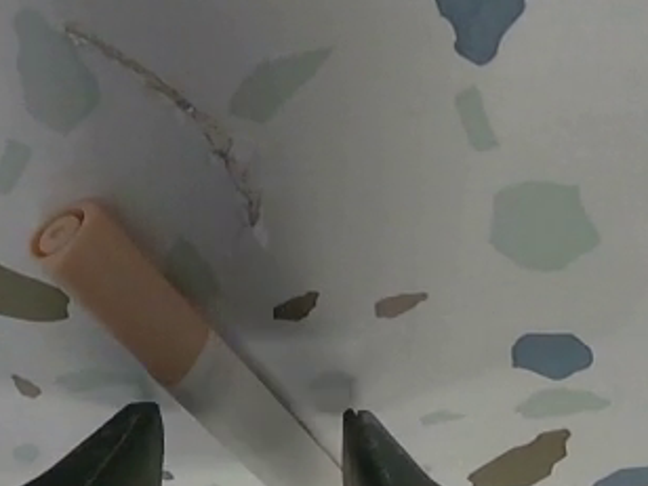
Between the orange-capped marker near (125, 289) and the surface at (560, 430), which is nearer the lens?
The orange-capped marker near (125, 289).
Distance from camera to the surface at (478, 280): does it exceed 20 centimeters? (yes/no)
No.
